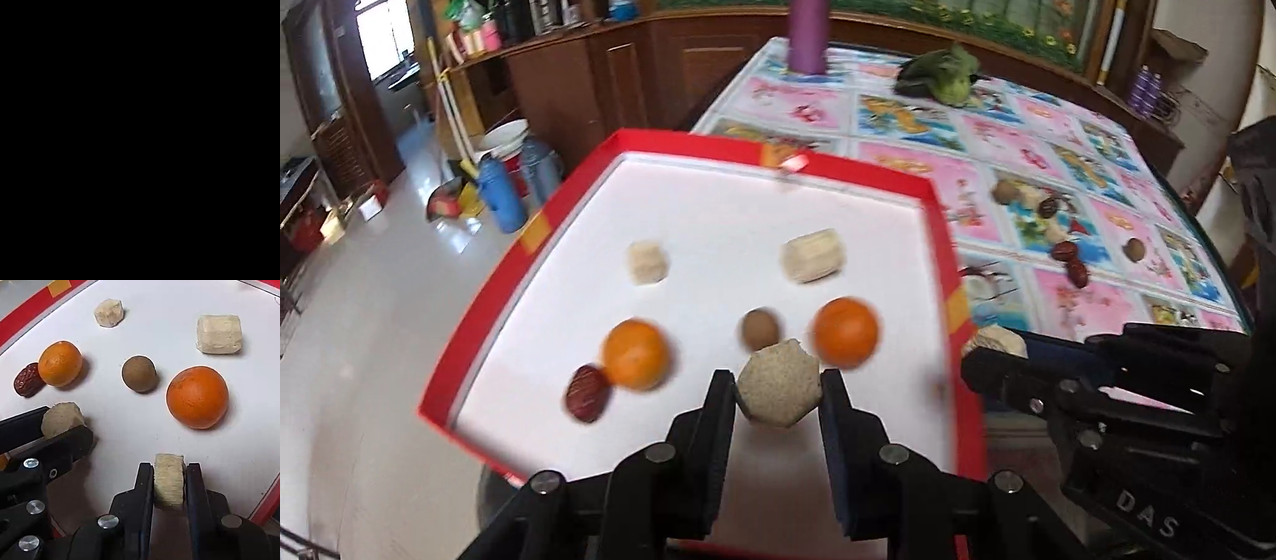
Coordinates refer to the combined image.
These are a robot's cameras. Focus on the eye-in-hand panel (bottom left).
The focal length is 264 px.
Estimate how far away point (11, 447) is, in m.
0.132
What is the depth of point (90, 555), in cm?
6.2
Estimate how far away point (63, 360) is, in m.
0.162
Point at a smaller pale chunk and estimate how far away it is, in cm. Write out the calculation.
Pixel: (169, 480)
Opposite edges: (154, 481), (184, 482)
Apparent size = sqrt((184 - 154)^2 + (482 - 481)^2) = 30 px
Actual size ≈ 1.2 cm
Distance = focal length * actual size / apparent size = 264 * 1.2 / 30 = 10.6 cm
